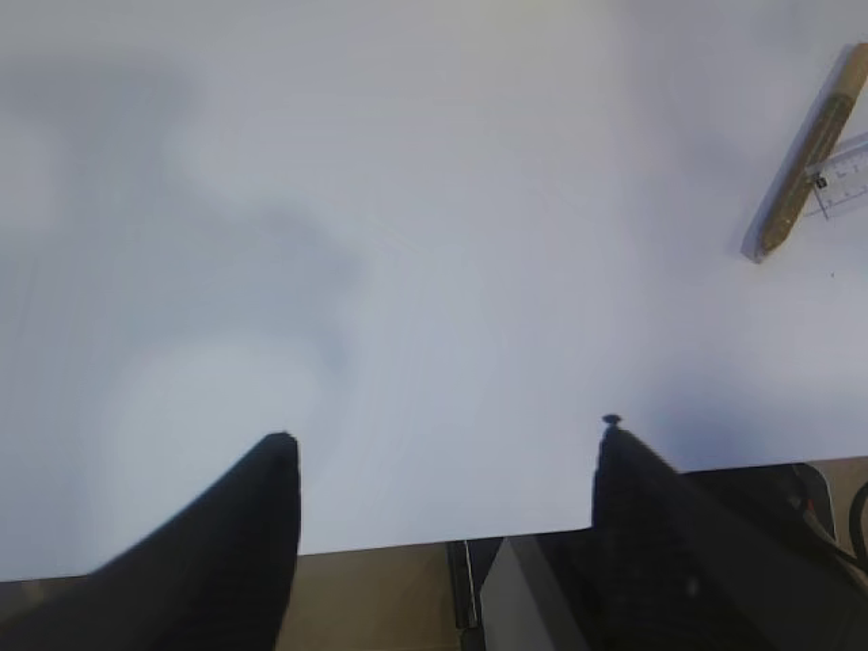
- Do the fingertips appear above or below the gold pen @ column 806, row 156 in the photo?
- below
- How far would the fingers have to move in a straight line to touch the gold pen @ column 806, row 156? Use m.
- 0.32m
